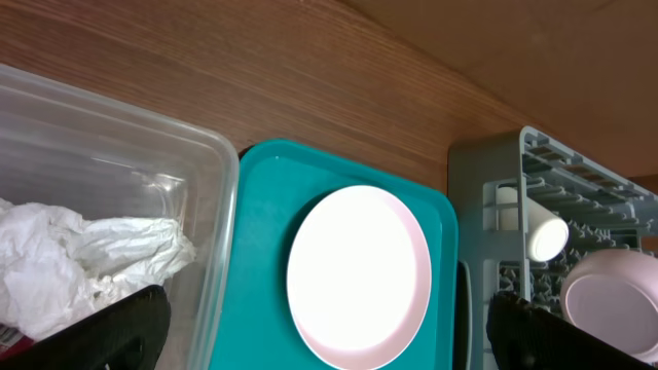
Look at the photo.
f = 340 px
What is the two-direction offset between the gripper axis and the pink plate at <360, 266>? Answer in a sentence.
The alignment correction needed for the pink plate at <360, 266> in the gripper's own frame is 3.3 cm right and 16.9 cm down.
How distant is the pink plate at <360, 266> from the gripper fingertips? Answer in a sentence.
The pink plate at <360, 266> lies roughly 28.0 cm from the fingertips.
